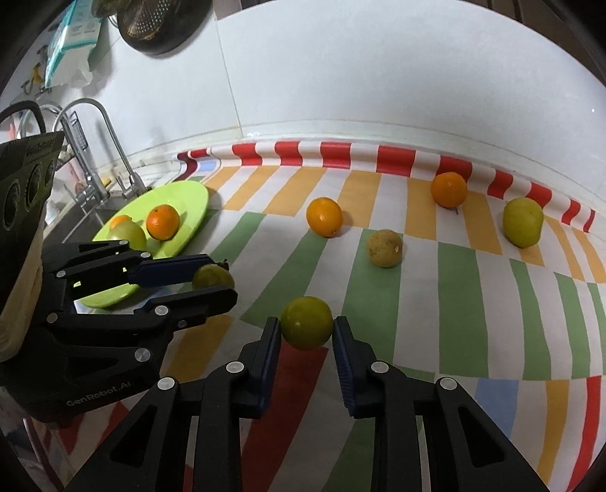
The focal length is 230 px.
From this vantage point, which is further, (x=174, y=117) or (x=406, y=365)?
(x=174, y=117)

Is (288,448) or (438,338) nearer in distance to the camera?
(288,448)

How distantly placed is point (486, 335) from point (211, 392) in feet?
0.547

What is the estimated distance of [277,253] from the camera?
19.7 cm

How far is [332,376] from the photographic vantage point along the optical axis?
4.92 inches

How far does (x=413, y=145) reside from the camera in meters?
0.233

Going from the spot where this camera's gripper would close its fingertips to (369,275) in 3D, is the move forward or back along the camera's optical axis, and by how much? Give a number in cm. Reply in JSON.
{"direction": "forward", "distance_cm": 4.1}

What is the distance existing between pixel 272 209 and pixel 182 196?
14.0 centimetres

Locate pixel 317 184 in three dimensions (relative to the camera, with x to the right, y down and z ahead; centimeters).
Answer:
(1.4, -9.0, 26.5)

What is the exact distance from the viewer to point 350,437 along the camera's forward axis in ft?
0.323

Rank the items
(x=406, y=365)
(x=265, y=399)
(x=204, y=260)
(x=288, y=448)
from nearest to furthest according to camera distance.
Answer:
(x=265, y=399) → (x=288, y=448) → (x=406, y=365) → (x=204, y=260)

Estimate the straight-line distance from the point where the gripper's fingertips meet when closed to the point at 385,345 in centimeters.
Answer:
5.1

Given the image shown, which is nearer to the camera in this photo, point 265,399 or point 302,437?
point 265,399

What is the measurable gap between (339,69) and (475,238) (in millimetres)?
238

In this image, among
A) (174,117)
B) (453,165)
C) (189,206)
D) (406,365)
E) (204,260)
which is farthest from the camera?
(174,117)

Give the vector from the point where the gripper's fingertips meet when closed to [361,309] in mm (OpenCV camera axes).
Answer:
(36, -3, 23)

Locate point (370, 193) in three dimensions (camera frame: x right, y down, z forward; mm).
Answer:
(70, -74, 241)

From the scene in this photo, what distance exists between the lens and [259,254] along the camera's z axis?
0.199 m

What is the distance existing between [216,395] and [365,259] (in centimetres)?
14.8

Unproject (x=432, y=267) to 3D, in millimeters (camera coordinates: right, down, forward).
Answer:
(100, 6, 166)

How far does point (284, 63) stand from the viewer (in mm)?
214

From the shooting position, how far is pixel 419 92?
0.191m

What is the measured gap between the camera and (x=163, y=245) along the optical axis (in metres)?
0.223

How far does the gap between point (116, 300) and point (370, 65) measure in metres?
0.360

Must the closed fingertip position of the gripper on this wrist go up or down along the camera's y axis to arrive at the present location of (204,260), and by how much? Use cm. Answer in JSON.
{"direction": "up", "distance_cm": 3.7}

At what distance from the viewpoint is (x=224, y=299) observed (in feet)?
0.413

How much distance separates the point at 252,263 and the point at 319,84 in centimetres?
22.9
